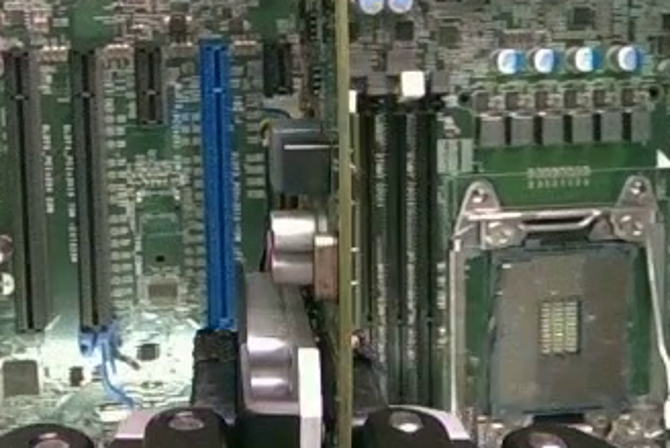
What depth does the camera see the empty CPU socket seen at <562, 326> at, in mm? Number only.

274

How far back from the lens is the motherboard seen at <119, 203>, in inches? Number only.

10

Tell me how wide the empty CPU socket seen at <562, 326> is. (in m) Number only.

0.05

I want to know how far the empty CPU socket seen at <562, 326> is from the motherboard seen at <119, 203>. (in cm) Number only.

16

